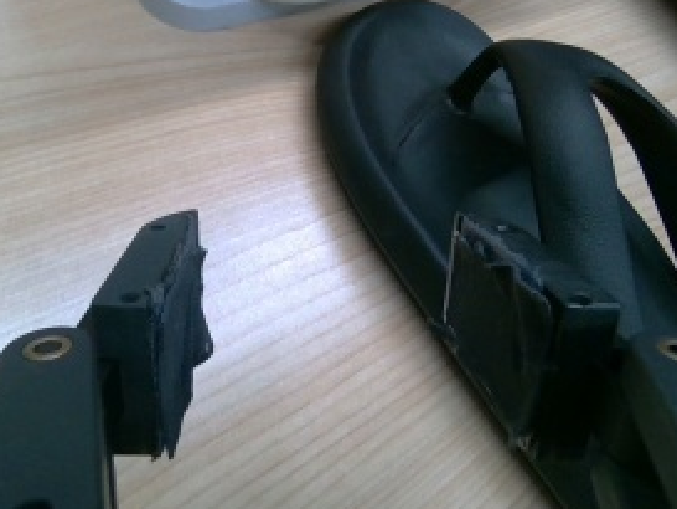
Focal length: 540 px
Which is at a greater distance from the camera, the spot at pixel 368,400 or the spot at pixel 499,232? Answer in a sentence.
In terms of distance to the camera, between the spot at pixel 368,400 and the spot at pixel 499,232 the larger belongs to the spot at pixel 368,400.

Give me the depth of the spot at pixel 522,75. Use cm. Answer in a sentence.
Relative to the camera, the spot at pixel 522,75 sits at a depth of 19.5 cm.

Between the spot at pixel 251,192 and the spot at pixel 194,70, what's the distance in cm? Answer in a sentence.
The spot at pixel 251,192 and the spot at pixel 194,70 are 5.7 cm apart.

